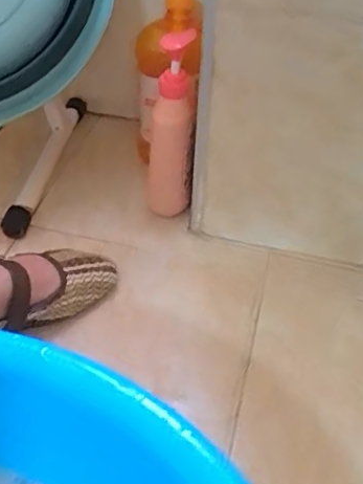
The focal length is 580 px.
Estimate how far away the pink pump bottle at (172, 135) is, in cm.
70.7
